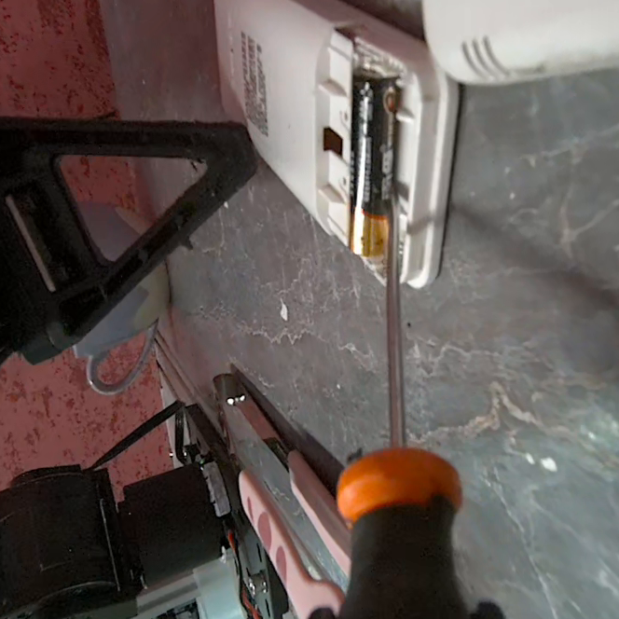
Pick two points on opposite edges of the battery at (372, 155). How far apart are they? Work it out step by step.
True size ≈ 4.3 cm
Edge pixels: (369, 262), (376, 74)
Size in pixels = sqrt((376 - 369)^2 + (262 - 74)^2) = 188 px
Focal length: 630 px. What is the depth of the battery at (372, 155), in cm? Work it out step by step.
Depth = focal length * true size / size in pixels = 630 * 4.3 / 188 = 14.4 cm
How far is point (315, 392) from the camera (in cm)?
25.1
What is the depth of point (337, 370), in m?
0.225
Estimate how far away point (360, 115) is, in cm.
13.8
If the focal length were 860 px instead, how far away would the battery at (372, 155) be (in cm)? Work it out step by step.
Depth = focal length * true size / size in pixels = 860 * 4.3 / 188 = 19.7 cm
